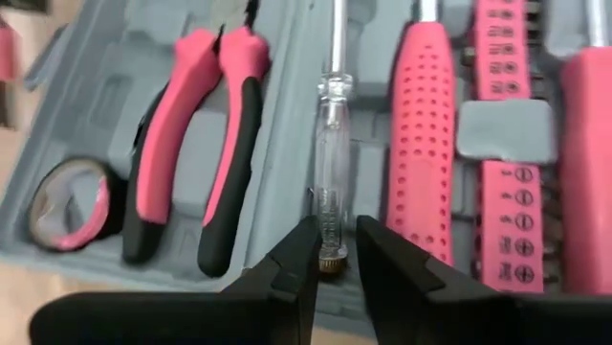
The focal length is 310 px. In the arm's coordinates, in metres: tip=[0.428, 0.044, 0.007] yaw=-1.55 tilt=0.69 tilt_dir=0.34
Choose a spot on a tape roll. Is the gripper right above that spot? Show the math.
Tape roll: pixel (77, 207)
Spot straight below the gripper: (338, 226)
Error right in the picture ≈ -0.105 m
Error up in the picture ≈ 0.008 m
Picture right, in the arm's axes = (cos(yaw), sin(yaw)) = (cos(-1.55), sin(-1.55)) = (0.021, -1.000)
Picture up, in the arm's axes = (-sin(yaw), cos(yaw)) = (1.000, 0.021)
Move = error right × picture right + error up × picture up = -0.105 × (0.021, -1.000) + 0.008 × (1.000, 0.021) = (0.006, 0.105) m
New position = tip + move = (0.428, 0.044) + (0.006, 0.105) = (0.434, 0.149) m
Distance to move = √(0.006² + 0.105²) = 0.105 m
Lined up (within 0.02 m)? 0.105 ≥ 0.02, so no
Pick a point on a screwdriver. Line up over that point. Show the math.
Screwdriver: pixel (424, 82)
Spot straight below the gripper: (338, 226)
Error right in the picture ≈ 0.032 m
Error up in the picture ≈ 0.047 m
Picture right, in the arm's axes = (cos(yaw), sin(yaw)) = (cos(-1.55), sin(-1.55)) = (0.021, -1.000)
Picture up, in the arm's axes = (-sin(yaw), cos(yaw)) = (1.000, 0.021)
Move = error right × picture right + error up × picture up = 0.032 × (0.021, -1.000) + 0.047 × (1.000, 0.021) = (0.048, -0.031) m
New position = tip + move = (0.428, 0.044) + (0.048, -0.031) = (0.476, 0.013) m
Distance to move = √(0.048² + (-0.031)²) = 0.057 m
Lined up to begin with (within 0.02 m)? 0.057 ≥ 0.02, so no
